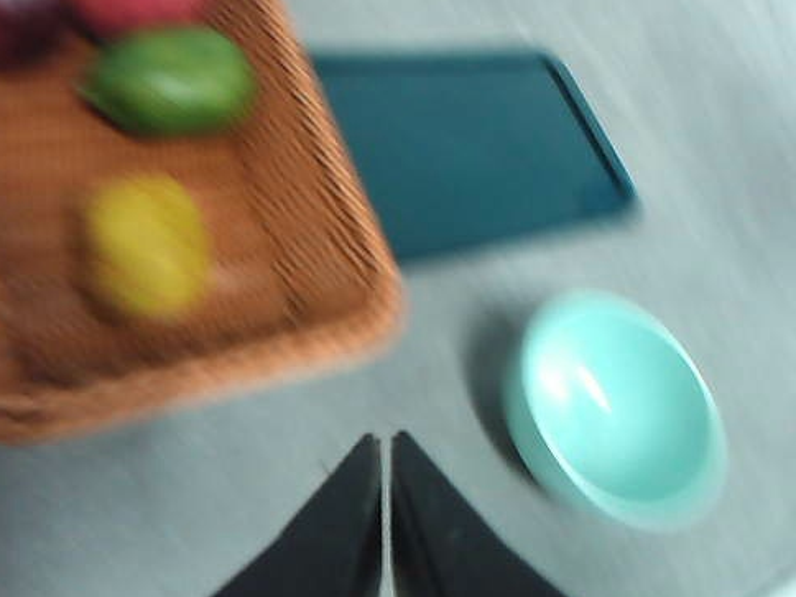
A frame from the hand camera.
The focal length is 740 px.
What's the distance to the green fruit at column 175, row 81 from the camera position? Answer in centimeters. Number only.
36.7
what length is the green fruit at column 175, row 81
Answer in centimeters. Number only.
8.5
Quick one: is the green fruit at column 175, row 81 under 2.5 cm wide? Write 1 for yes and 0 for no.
0
